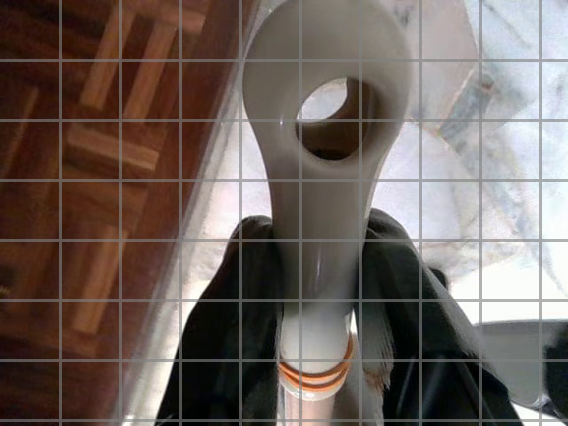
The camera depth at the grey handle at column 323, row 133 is 0.074m.
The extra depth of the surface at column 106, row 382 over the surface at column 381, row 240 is 0.353m.
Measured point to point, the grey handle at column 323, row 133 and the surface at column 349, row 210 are 0.017m apart.
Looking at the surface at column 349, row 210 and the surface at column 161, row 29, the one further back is the surface at column 161, row 29.
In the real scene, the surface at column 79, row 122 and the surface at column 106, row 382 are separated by 0.314m, point to point.
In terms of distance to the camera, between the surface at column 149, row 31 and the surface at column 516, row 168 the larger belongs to the surface at column 516, row 168.
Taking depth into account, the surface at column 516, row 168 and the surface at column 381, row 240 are 0.738m apart.
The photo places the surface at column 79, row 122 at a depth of 0.436m.
